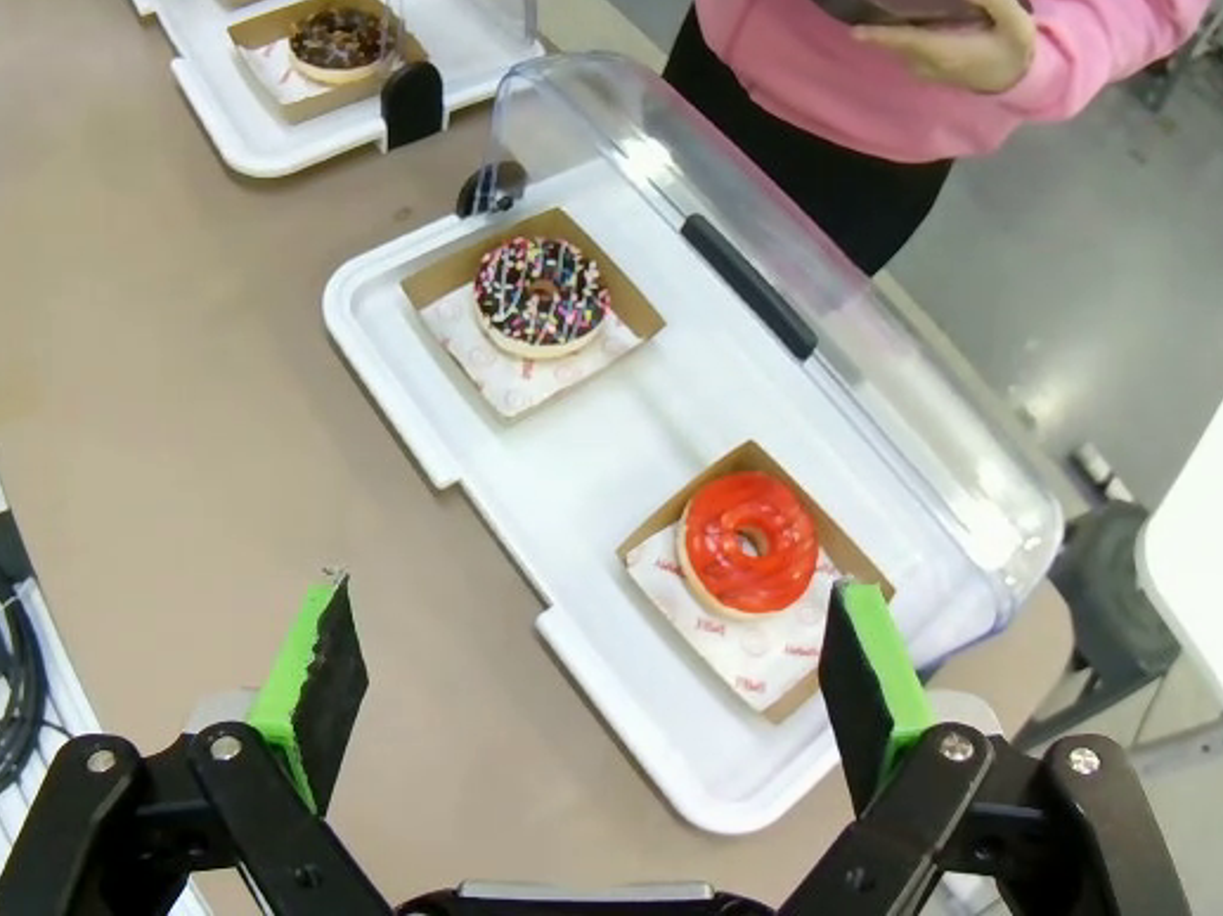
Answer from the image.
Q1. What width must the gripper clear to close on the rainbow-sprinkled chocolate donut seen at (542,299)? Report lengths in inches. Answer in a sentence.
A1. The rainbow-sprinkled chocolate donut seen at (542,299) is approximately 3.7 inches in width.

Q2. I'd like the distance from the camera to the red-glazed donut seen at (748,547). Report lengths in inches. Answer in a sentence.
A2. From the lens, the red-glazed donut seen at (748,547) is about 20.7 inches away.

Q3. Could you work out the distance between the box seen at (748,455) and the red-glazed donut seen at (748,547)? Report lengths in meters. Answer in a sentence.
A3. The red-glazed donut seen at (748,547) lies at a distance from the box seen at (748,455) of about 0.064 meters.

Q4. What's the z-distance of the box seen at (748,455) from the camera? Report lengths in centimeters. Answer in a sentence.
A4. In this image, the depth of the box seen at (748,455) is roughly 55.6 centimeters.

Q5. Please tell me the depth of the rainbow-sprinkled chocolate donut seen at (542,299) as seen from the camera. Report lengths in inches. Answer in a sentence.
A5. The camera is separated from the rainbow-sprinkled chocolate donut seen at (542,299) by 23.1 inches.

